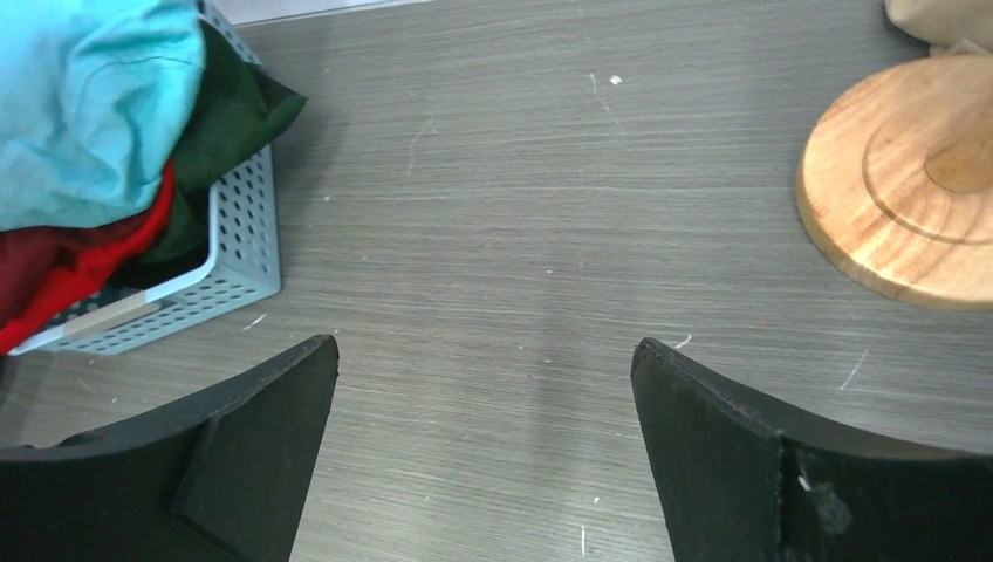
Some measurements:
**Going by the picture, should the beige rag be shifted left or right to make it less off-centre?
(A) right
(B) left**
B

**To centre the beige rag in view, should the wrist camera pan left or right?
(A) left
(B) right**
B

